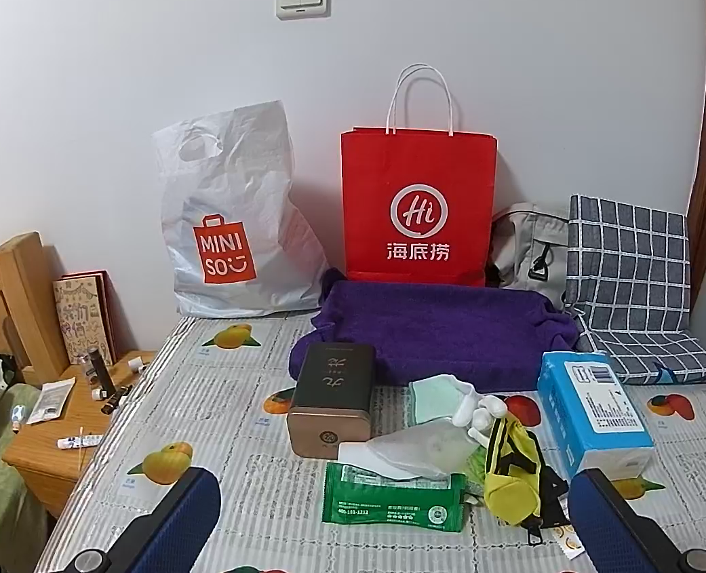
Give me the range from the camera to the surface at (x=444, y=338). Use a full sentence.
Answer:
By my estimate, the surface at (x=444, y=338) is 58.2 centimetres from the camera.
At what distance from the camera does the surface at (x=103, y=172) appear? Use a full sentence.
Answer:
Seen from the camera, the surface at (x=103, y=172) lies at a depth of 73.3 centimetres.
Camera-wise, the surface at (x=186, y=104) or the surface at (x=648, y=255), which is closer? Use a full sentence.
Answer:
Comparing the surface at (x=186, y=104) and the surface at (x=648, y=255), the smaller distance from the camera belongs to the surface at (x=648, y=255).
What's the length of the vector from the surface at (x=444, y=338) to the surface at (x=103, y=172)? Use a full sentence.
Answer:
The 3D distance between the surface at (x=444, y=338) and the surface at (x=103, y=172) comes to 74.0 centimetres.
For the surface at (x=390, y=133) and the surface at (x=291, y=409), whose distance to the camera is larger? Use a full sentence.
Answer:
Of the two, the surface at (x=390, y=133) and the surface at (x=291, y=409), the farther is the surface at (x=390, y=133).
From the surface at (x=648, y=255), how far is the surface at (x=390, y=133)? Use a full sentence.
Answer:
Measured in 3D, the distance from the surface at (x=648, y=255) to the surface at (x=390, y=133) is 45.5 centimetres.
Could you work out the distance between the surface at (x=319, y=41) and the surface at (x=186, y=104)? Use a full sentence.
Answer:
Measured point to point, the surface at (x=319, y=41) and the surface at (x=186, y=104) are 26.0 centimetres apart.
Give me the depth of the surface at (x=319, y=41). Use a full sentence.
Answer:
The distance from the camera to the surface at (x=319, y=41) is 62.3 centimetres.
